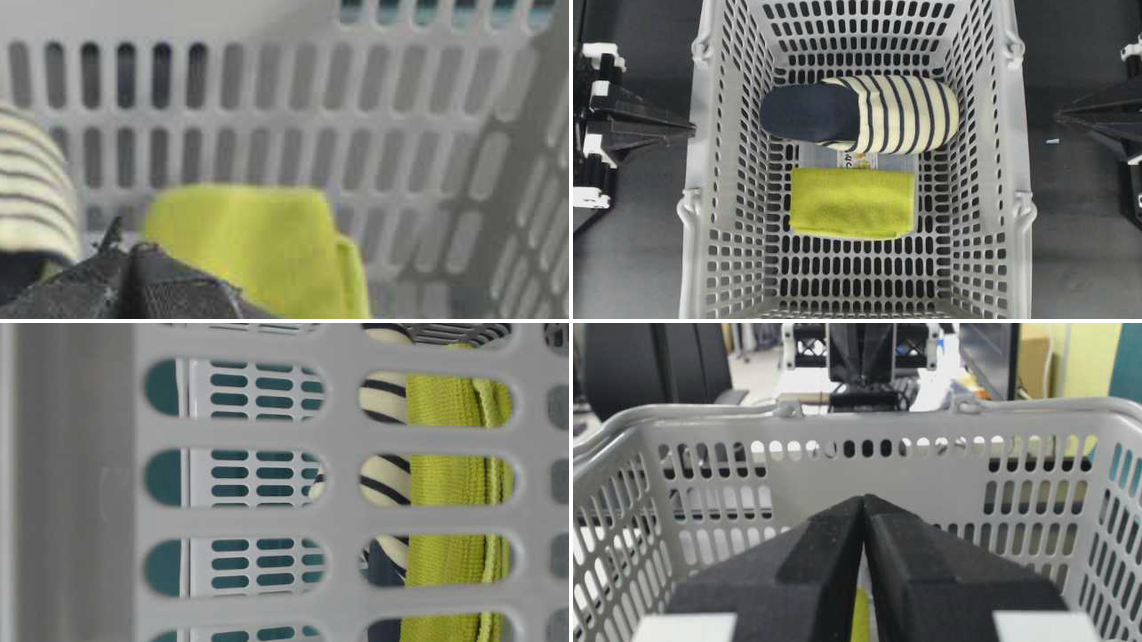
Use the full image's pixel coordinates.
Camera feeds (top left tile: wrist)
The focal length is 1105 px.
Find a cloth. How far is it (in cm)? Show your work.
Position in the image: (269, 257)
Edges: (174, 188), (366, 289)
Span in pixels = √((366 - 174)² + (289 - 188)²) = 217 px
Physical span ≈ 9.2 cm
Depth = focal length × physical span / span in pixels = 1105 × 9.2 / 217 = 46.8 cm
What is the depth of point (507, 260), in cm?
50.7
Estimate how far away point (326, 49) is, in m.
0.47
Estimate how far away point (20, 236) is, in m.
0.39
